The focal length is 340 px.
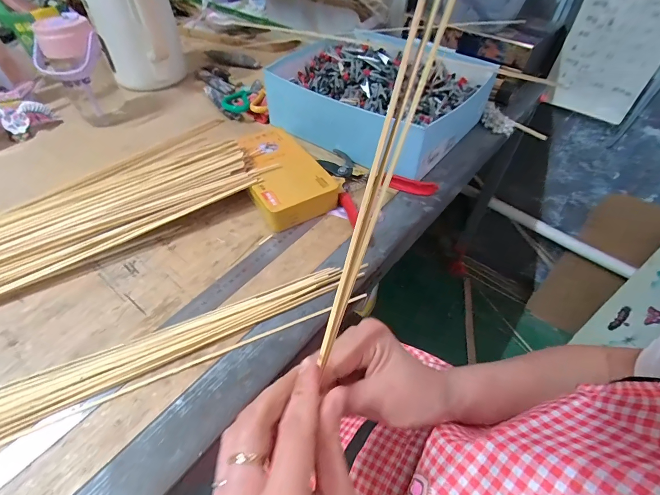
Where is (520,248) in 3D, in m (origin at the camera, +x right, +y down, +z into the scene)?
(0.609, 0.002, 1.078)

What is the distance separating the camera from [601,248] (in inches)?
35.45

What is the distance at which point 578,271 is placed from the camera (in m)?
1.012

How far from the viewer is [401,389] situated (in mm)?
227

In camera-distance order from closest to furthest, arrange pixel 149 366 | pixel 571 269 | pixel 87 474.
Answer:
1. pixel 87 474
2. pixel 149 366
3. pixel 571 269

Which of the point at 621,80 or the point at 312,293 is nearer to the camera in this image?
the point at 312,293

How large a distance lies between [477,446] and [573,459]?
51 millimetres

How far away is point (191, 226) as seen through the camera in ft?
1.501

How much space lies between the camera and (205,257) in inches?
16.63

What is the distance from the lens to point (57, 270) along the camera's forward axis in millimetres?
400

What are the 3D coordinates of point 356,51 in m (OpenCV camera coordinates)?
(0.050, -0.370, 0.637)

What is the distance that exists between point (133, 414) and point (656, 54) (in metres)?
1.041

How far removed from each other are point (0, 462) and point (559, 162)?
1135 mm

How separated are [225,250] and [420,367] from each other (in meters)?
0.286

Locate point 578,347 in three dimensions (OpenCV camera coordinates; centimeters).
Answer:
(25.6, 10.3, 34.9)

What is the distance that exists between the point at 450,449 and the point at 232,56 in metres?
0.933

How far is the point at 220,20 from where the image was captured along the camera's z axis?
883 mm

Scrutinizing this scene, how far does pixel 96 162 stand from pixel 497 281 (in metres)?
1.191

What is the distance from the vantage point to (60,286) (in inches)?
15.58

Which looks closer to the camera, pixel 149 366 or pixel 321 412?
pixel 321 412

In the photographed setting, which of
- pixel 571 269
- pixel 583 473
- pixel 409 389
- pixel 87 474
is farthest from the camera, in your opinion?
pixel 571 269

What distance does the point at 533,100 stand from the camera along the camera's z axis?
762 mm

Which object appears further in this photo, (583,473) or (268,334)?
(268,334)
